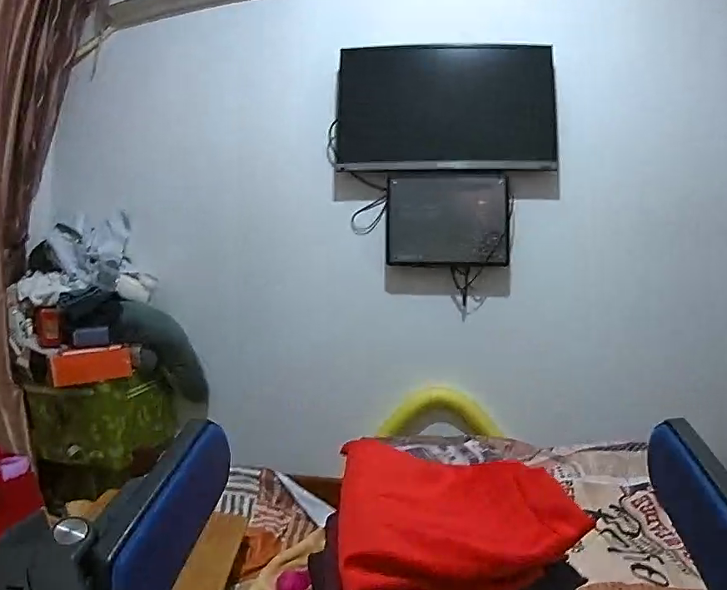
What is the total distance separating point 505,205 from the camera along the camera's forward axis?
1.543 metres

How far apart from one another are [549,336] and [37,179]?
6.914 feet

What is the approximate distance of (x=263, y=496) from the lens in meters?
1.138

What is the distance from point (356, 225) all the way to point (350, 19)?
75.7 cm

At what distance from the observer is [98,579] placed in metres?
0.074

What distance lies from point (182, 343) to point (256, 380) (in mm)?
302

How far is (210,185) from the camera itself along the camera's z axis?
1.789 metres

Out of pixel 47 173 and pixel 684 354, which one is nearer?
pixel 684 354

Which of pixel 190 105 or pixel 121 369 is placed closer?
pixel 121 369

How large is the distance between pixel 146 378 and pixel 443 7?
166.4 cm

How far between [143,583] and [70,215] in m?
2.220

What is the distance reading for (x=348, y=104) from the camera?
63.53 inches

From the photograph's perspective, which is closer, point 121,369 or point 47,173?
point 121,369

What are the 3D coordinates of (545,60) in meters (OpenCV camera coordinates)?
(0.582, -0.782, 1.486)

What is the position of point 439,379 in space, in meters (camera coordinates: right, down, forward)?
(0.253, 0.288, 1.700)

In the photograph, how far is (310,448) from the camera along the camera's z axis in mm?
1797

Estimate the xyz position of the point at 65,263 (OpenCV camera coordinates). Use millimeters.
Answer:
(-1146, -109, 1709)

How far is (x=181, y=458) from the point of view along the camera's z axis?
0.108 m

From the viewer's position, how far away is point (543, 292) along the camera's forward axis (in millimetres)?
1616

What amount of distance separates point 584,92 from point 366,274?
0.979 metres

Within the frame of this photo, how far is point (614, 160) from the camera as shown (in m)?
1.534
